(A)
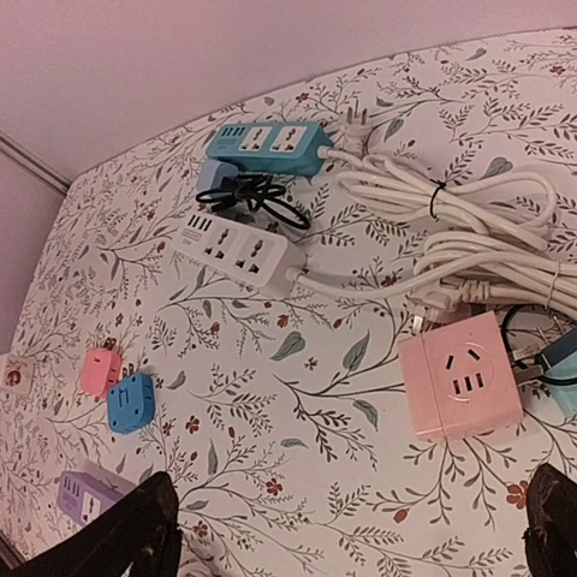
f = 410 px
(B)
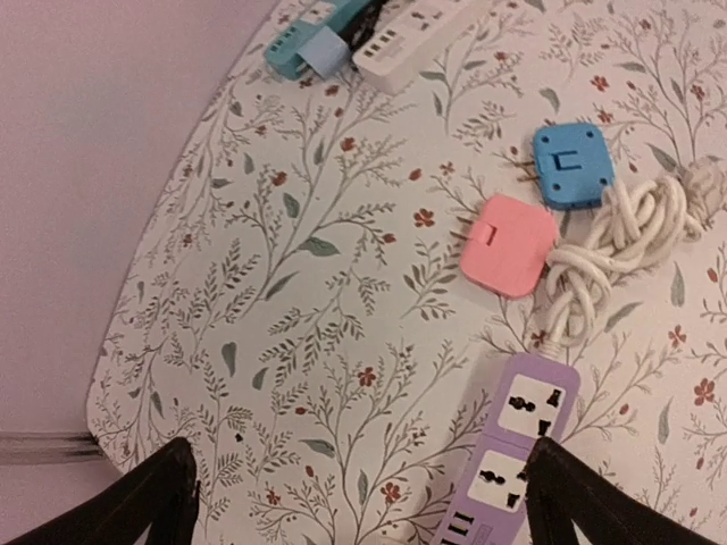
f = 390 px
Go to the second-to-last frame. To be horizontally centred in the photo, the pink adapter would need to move left.
